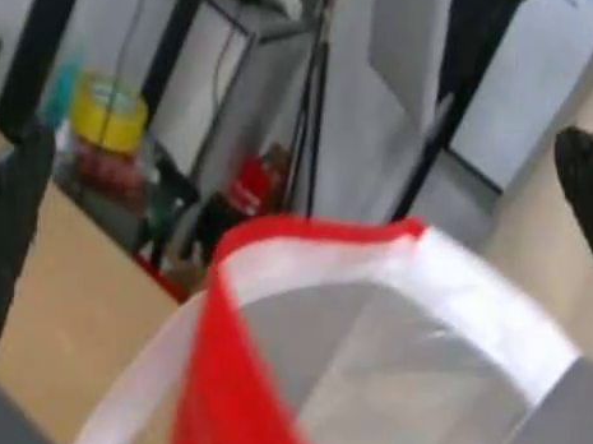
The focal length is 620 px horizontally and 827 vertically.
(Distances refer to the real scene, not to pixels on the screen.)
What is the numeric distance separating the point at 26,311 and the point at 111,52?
0.630m

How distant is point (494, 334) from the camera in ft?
1.017

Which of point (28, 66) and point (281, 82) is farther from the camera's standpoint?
point (281, 82)

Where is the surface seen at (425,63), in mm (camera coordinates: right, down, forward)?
(314, -296, 1520)

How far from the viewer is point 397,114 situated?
2641 millimetres

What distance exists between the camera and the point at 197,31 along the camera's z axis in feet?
5.359

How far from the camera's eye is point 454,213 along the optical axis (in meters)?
2.531

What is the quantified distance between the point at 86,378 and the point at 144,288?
0.147 m

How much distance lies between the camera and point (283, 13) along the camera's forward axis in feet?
6.657

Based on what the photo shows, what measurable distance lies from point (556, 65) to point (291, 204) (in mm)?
1109

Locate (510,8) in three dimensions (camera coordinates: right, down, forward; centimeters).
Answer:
(55.7, -42.1, 161.4)

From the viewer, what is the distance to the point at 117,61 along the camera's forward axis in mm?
1162

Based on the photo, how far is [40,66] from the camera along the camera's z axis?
2.789ft

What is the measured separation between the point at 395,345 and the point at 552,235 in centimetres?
48.7

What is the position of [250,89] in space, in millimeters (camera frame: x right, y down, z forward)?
(-148, -317, 1943)

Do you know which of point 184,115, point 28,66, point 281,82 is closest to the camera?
point 28,66

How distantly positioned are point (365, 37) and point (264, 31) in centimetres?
91.4

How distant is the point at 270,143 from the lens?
2747 millimetres

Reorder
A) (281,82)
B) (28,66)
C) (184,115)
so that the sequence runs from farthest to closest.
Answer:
(281,82) > (184,115) > (28,66)

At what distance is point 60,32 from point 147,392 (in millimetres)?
704

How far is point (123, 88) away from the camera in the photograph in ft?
3.194

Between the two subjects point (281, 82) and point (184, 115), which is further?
point (281, 82)
